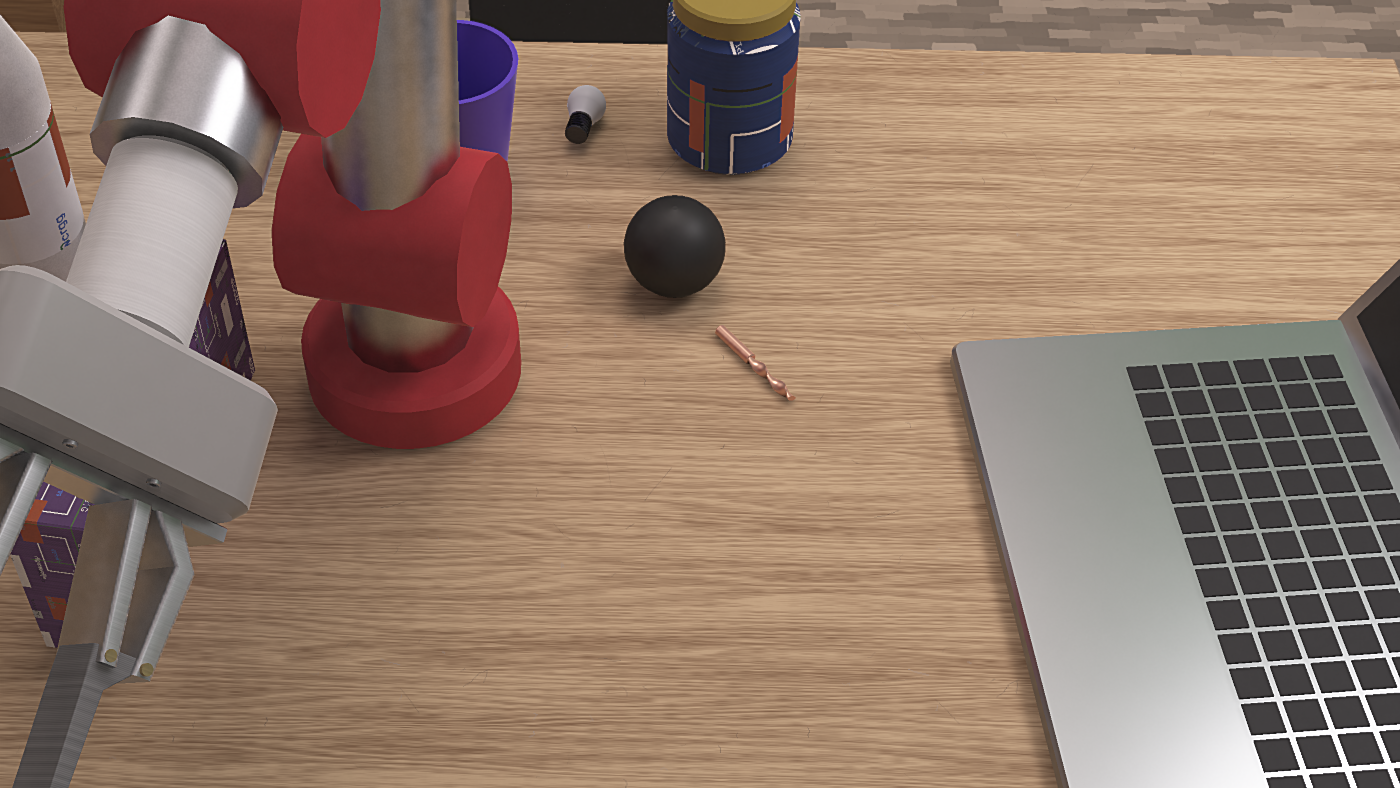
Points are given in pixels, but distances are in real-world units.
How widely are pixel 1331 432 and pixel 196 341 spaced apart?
0.563m

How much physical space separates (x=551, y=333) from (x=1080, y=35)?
6.112ft

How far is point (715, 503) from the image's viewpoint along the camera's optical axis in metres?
0.949

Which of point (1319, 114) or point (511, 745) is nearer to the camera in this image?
point (511, 745)

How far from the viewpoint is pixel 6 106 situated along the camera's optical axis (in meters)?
0.934

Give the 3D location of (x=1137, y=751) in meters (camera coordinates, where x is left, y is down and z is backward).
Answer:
(-0.191, 0.156, -0.841)

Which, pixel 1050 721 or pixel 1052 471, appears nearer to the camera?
pixel 1050 721

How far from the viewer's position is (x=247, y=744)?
85.1cm

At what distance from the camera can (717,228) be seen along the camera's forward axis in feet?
3.356

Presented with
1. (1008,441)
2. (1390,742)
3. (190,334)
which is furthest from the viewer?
(1008,441)

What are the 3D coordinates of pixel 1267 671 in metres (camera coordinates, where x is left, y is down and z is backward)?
(-0.257, 0.126, -0.871)

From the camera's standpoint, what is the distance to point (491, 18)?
2.483 m

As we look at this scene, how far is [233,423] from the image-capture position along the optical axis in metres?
0.679

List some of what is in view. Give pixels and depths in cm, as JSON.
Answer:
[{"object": "ball", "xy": [674, 246], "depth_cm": 100.8}, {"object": "laptop", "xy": [1202, 545], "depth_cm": 91.9}]

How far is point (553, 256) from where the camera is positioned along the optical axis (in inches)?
42.09

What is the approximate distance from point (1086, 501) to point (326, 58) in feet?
1.416

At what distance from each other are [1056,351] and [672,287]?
20.5 centimetres

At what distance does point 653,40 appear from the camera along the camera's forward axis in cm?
250.4
